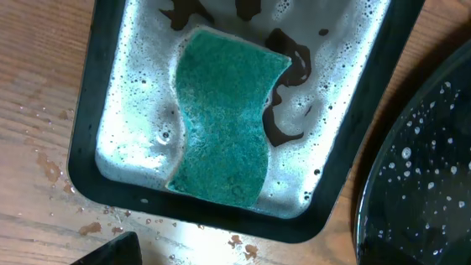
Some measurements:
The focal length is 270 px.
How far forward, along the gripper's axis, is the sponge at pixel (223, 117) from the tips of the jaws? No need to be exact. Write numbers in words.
Eleven centimetres.
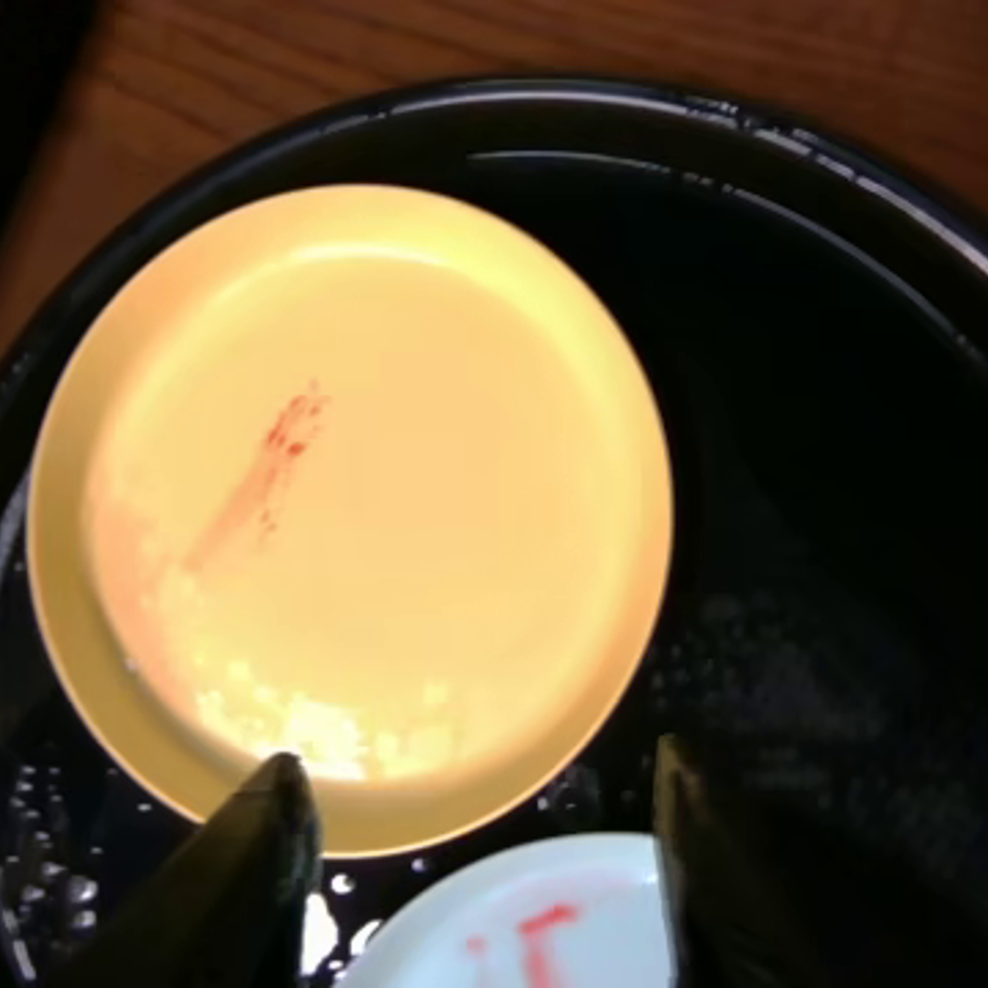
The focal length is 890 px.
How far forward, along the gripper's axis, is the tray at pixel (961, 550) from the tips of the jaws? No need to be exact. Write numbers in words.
Thirteen centimetres.
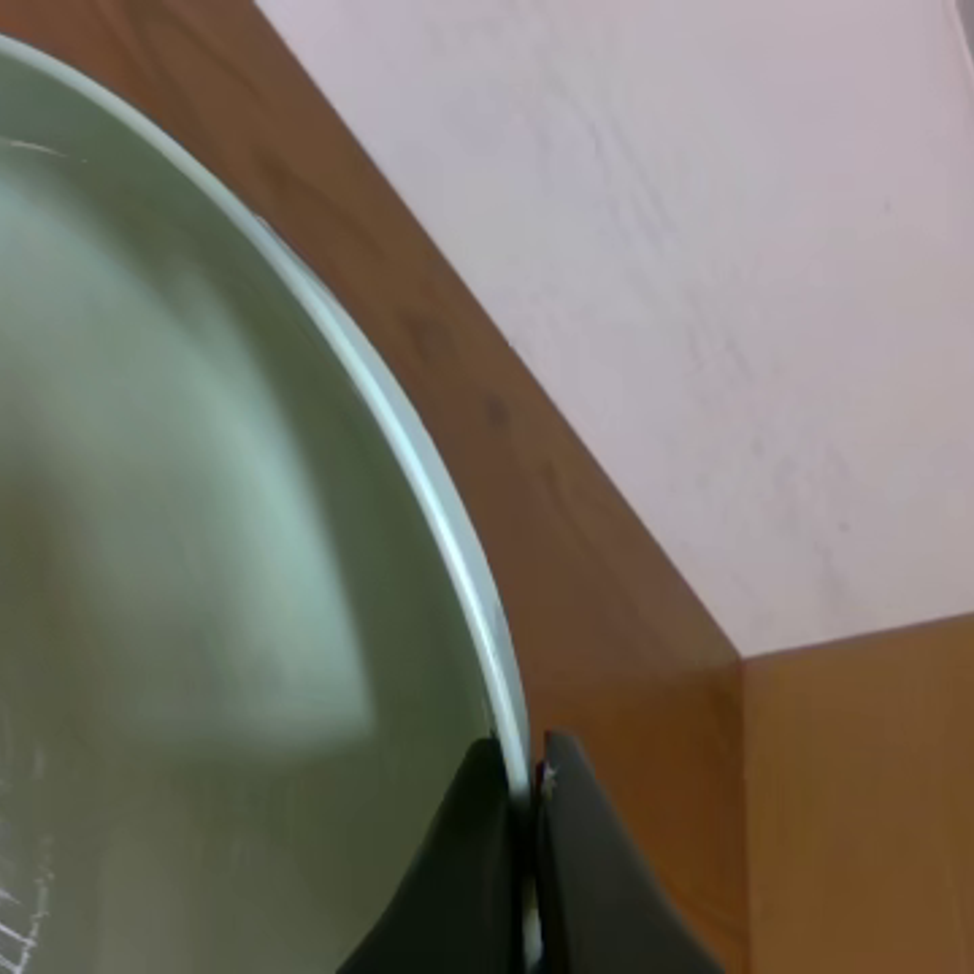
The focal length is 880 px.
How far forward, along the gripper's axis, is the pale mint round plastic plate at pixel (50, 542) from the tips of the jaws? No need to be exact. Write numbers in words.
Four centimetres.
